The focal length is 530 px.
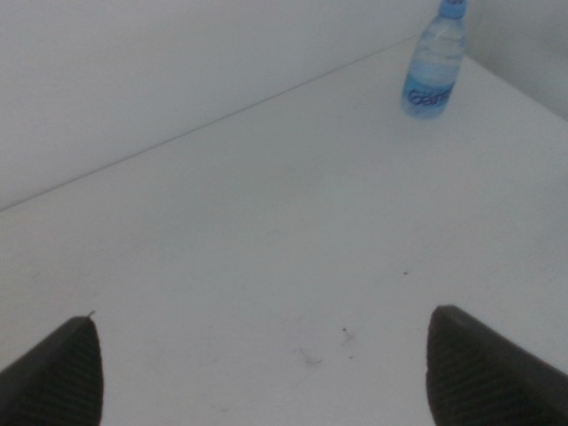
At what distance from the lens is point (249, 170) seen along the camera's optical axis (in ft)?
2.269

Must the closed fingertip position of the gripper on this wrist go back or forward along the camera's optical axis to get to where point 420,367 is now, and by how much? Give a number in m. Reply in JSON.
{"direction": "forward", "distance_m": 0.410}

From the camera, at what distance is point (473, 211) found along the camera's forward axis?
2.162ft

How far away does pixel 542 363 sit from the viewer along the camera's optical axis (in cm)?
9.3

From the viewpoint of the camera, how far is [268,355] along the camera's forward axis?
0.531m

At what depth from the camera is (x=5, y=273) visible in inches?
22.80

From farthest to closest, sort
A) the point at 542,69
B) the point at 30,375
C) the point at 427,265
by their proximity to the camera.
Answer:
the point at 542,69
the point at 427,265
the point at 30,375

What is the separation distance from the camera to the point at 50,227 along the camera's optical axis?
622mm

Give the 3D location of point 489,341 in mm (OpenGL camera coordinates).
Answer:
(37, -23, -99)

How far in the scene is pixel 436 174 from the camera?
0.697 m

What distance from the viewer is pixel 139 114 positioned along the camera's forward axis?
662mm

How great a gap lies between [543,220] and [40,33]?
59.1 cm

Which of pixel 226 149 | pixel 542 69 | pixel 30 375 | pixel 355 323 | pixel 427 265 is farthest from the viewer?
pixel 542 69

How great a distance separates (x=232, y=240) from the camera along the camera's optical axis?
2.029 feet

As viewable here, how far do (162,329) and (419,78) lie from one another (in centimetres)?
45.9

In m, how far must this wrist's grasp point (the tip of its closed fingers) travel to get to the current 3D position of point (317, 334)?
0.440

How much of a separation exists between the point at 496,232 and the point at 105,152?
48.4 cm

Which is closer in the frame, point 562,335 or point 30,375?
point 30,375

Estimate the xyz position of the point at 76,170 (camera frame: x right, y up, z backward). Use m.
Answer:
(-0.263, 0.053, -0.666)

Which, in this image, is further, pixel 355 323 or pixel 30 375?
pixel 355 323

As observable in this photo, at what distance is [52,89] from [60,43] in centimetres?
5.4

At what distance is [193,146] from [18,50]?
0.254 m

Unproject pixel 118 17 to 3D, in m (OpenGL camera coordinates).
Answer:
(-0.174, 0.207, -0.558)

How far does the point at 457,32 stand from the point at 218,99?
0.314 metres

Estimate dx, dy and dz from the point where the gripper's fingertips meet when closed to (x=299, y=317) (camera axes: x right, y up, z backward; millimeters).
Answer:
(20, -80, -439)

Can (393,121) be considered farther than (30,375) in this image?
Yes

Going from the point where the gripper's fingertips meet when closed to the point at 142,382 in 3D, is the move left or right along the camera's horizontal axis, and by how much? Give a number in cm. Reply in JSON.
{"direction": "left", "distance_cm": 13.2}
